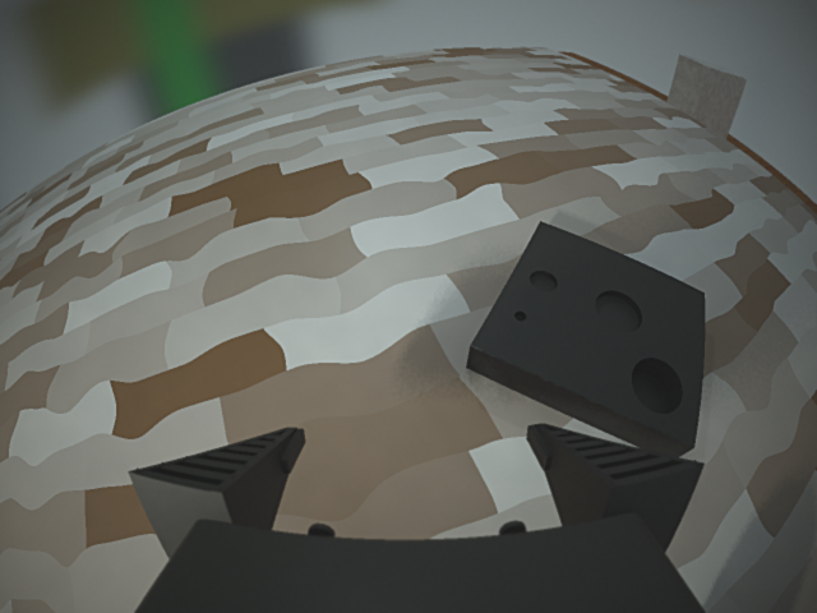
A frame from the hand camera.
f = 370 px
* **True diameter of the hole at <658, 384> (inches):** 1
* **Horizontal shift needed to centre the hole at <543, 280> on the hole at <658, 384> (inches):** 3
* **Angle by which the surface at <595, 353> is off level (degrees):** 0
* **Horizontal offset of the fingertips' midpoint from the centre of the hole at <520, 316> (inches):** 3
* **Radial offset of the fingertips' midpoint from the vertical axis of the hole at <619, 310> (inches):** 5
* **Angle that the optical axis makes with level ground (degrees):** 51
